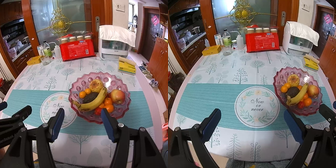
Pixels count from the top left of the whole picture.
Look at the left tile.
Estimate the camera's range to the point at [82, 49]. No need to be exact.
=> 62 cm
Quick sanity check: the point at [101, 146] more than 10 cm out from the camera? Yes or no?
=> yes
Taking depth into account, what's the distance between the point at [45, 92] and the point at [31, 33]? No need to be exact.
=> 75 cm
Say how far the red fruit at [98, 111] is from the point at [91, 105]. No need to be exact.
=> 4 cm
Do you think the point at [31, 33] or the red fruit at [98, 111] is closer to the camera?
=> the red fruit at [98, 111]
